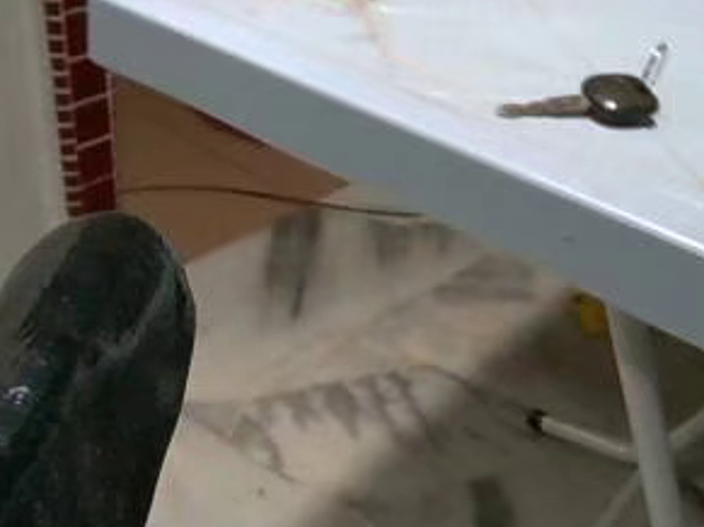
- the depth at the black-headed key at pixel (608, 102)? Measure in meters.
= 0.459
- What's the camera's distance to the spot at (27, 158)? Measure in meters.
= 1.050
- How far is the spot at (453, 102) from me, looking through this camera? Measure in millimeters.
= 466
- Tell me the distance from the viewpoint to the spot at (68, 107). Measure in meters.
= 1.030
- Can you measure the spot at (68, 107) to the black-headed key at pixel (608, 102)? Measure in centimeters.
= 70.8
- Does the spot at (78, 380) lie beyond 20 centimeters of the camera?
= Nope.
